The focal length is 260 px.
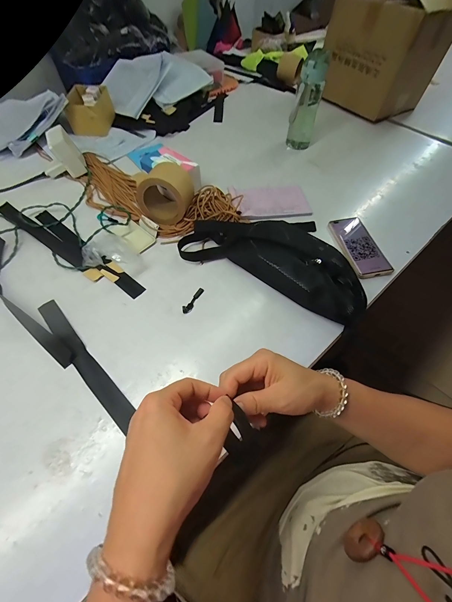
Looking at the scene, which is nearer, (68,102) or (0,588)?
(0,588)

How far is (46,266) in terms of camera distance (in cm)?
51.8

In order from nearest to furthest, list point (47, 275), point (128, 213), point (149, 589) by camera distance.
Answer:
point (149, 589), point (47, 275), point (128, 213)

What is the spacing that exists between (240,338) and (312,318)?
13.7cm

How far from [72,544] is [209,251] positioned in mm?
478

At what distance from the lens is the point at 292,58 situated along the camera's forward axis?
0.95 m

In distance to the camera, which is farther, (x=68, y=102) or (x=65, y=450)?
(x=68, y=102)

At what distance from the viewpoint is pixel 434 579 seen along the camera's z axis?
0.17 m

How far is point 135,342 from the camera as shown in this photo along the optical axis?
441mm

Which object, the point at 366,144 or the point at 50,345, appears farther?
the point at 366,144

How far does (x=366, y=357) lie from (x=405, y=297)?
0.46 metres

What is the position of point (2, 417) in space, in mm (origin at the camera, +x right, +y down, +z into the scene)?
(-325, 170, 375)

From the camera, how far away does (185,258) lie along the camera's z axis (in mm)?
528

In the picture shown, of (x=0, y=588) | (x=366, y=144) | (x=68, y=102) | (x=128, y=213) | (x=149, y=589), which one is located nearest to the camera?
(x=149, y=589)

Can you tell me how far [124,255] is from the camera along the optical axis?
20.28 inches

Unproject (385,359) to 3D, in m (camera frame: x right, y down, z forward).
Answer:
(1.055, 0.389, 1.709)

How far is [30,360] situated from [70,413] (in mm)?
120

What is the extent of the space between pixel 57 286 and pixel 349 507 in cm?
57.1

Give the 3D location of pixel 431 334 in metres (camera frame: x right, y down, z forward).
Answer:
(1.313, 0.215, 1.645)

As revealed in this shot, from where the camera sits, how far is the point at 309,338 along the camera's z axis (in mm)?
458

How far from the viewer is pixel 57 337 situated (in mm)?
442

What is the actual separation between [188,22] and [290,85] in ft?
4.68

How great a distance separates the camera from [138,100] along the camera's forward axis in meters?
0.80
